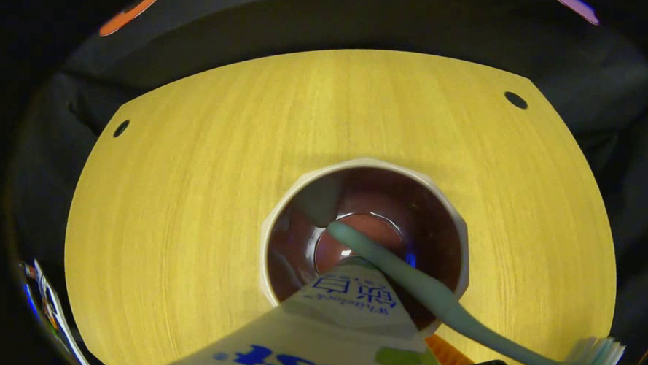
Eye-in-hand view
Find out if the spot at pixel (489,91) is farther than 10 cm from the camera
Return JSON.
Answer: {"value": true}
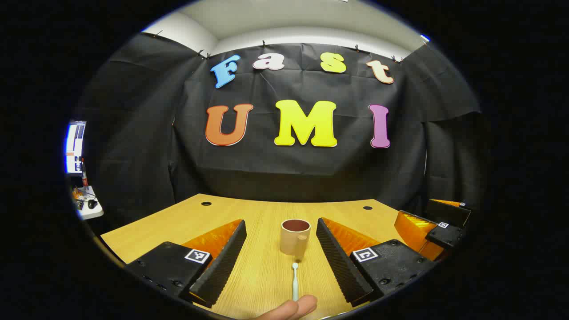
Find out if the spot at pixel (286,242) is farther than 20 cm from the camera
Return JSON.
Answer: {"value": true}
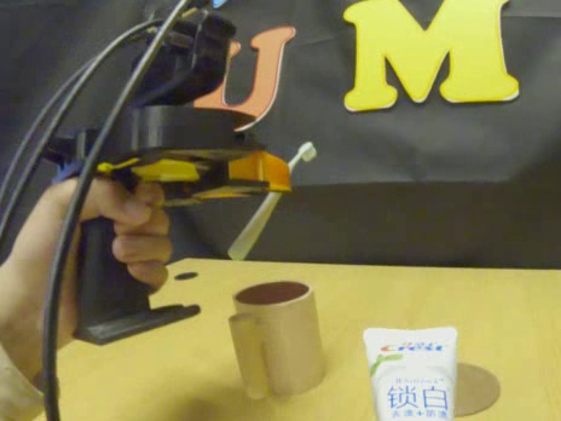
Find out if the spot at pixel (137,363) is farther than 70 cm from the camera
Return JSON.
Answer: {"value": false}
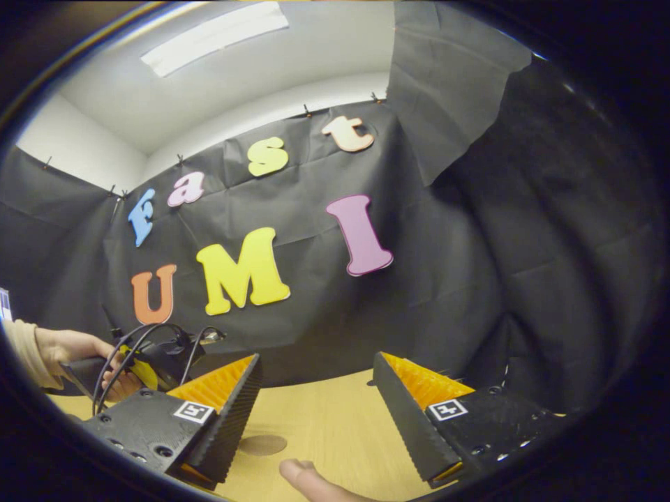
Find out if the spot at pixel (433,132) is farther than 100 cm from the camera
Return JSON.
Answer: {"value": false}
